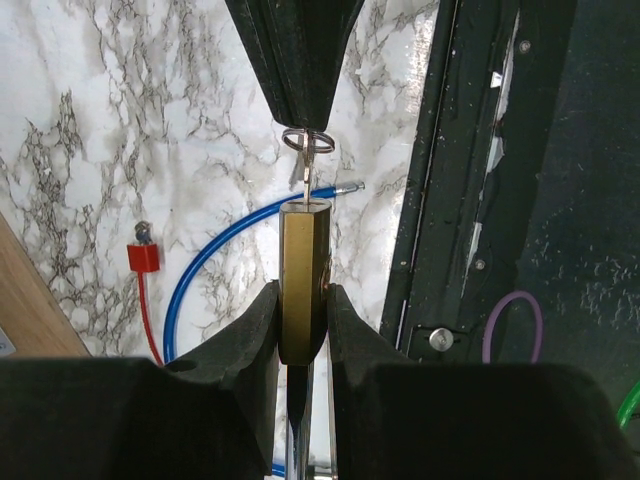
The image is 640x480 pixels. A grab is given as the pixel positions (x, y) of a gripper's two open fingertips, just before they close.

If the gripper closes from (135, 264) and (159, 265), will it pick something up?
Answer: No

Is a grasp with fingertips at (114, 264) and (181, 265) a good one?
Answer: Yes

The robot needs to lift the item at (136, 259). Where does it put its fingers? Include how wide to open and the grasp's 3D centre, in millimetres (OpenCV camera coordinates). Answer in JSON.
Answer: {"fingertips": [[123, 255], [169, 254]], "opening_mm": 53, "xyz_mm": [-201, 12, 446]}

